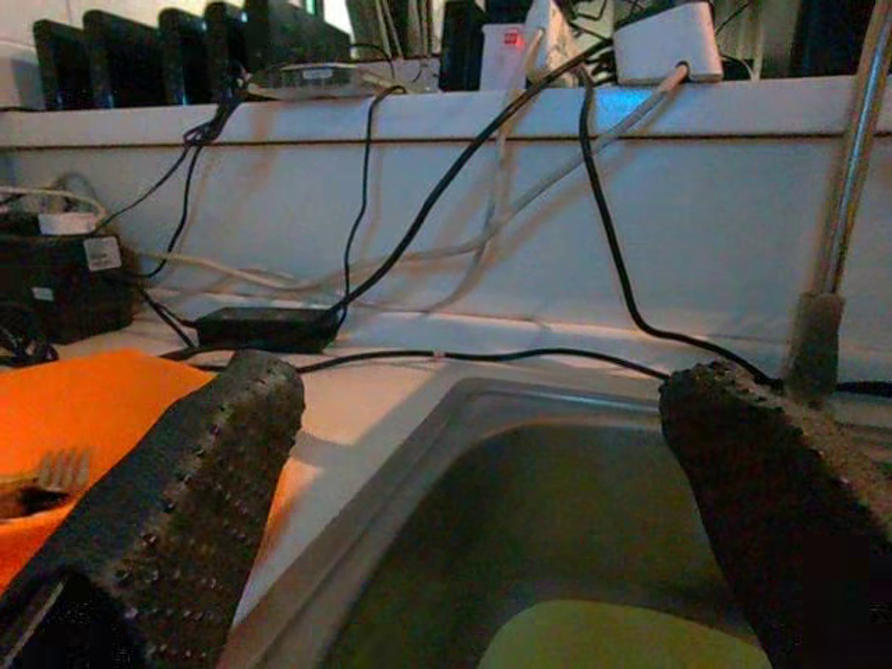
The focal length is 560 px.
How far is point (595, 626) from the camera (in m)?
0.410
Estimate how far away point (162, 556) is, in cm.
5.8
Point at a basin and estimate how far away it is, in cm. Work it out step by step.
Position in the image: (531, 495)
Edges: (490, 380), (509, 619)
Span in pixels = √((509 − 490)² + (619 − 380)²) = 240 px
True span ≈ 18.1 cm
Depth = focal length × true span / span in pixels = 560 × 18.1 / 240 = 42.2 cm
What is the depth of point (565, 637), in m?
0.403
